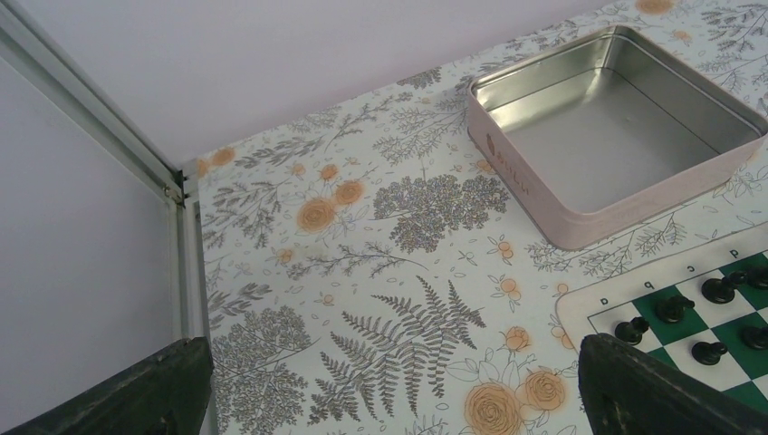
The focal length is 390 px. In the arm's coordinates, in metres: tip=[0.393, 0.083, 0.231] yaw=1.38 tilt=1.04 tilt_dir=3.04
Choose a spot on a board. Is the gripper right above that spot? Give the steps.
Board: pixel (622, 298)
Where the gripper would land: below the image
Error right in the image ~ 0.148 m
Error up in the image ~ 0.093 m
Image right, in the arm's axes = (cos(yaw), sin(yaw)) = (cos(1.38), sin(1.38)) = (0.190, 0.982)
Image up, in the arm's axes = (-sin(yaw), cos(yaw)) = (-0.982, 0.190)
Move = error right * image right + error up * image up = 0.148 * (0.190, 0.982) + 0.093 * (-0.982, 0.190) = (-0.063, 0.163) m
Target = tip + move = (0.393, 0.083) + (-0.063, 0.163) = (0.330, 0.246) m
Distance to move = sqrt((-0.063)**2 + 0.163**2) = 0.175 m
Lined up (within 0.02 m)? 0.175 >= 0.02, so no
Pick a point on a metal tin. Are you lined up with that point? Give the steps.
Metal tin: pixel (609, 133)
Where the gripper would land: below the image
Error right in the image ~ 0.189 m
Error up in the image ~ 0.265 m
Image right, in the arm's axes = (cos(yaw), sin(yaw)) = (cos(1.38), sin(1.38)) = (0.190, 0.982)
Image up, in the arm's axes = (-sin(yaw), cos(yaw)) = (-0.982, 0.190)
Move = error right * image right + error up * image up = 0.189 * (0.190, 0.982) + 0.265 * (-0.982, 0.190) = (-0.224, 0.236) m
Target = tip + move = (0.393, 0.083) + (-0.224, 0.236) = (0.169, 0.319) m
Distance to move = sqrt((-0.224)**2 + 0.236**2) = 0.325 m
Lined up (within 0.02 m)? 0.325 >= 0.02, so no
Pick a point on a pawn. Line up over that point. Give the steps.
Pawn: pixel (707, 352)
Where the gripper would land: below the image
Error right in the image ~ 0.185 m
Error up in the image ~ 0.047 m
Image right, in the arm's axes = (cos(yaw), sin(yaw)) = (cos(1.38), sin(1.38)) = (0.190, 0.982)
Image up, in the arm's axes = (-sin(yaw), cos(yaw)) = (-0.982, 0.190)
Move = error right * image right + error up * image up = 0.185 * (0.190, 0.982) + 0.047 * (-0.982, 0.190) = (-0.011, 0.191) m
Target = tip + move = (0.393, 0.083) + (-0.011, 0.191) = (0.382, 0.274) m
Distance to move = sqrt((-0.011)**2 + 0.191**2) = 0.191 m
Lined up before moving (within 0.02 m)? 0.191 >= 0.02, so no
